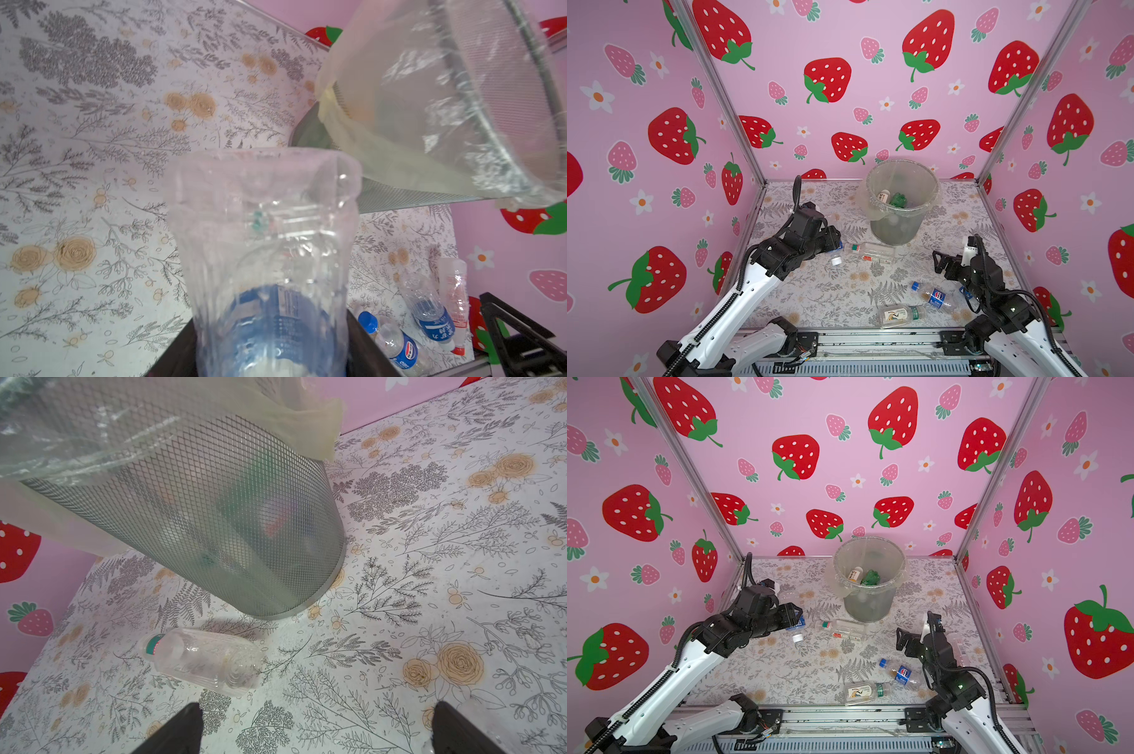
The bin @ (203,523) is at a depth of 186mm.
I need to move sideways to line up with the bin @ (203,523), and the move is 91mm left.
